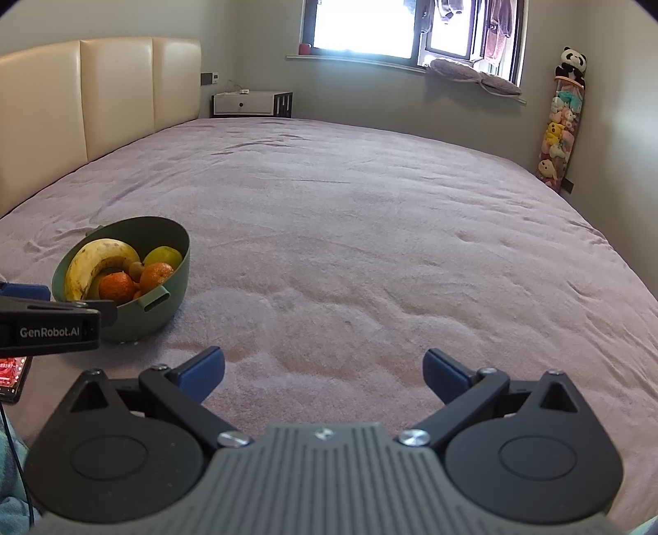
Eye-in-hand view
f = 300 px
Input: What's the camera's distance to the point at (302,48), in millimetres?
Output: 1856
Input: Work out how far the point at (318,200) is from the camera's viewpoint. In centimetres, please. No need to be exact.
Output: 65
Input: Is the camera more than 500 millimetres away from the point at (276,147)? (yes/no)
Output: yes
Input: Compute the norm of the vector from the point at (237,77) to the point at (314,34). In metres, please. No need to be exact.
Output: 0.70
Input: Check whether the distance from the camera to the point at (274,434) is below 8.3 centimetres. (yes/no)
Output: yes
